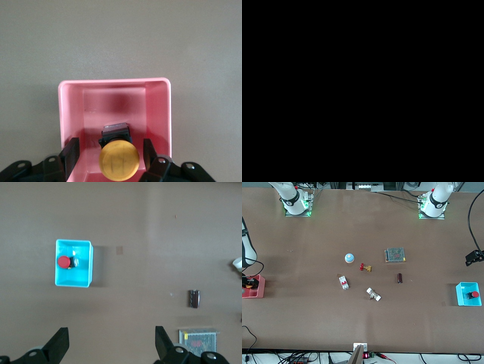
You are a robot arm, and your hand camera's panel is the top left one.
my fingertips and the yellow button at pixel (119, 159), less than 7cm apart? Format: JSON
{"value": true}
